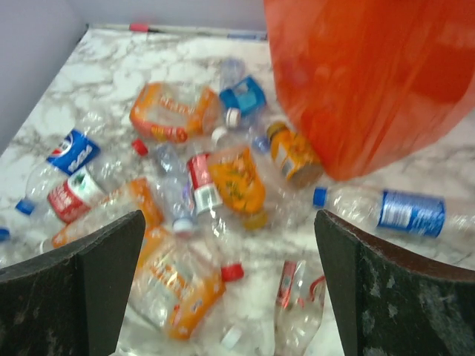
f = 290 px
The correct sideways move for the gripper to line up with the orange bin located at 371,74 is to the right.
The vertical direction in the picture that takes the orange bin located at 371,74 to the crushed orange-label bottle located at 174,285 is down.
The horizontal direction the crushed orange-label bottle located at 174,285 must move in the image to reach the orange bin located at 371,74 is right.
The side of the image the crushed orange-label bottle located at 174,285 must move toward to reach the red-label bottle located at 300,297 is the right.
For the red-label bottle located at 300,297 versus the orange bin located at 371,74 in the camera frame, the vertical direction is down.
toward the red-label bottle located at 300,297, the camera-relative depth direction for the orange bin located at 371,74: farther
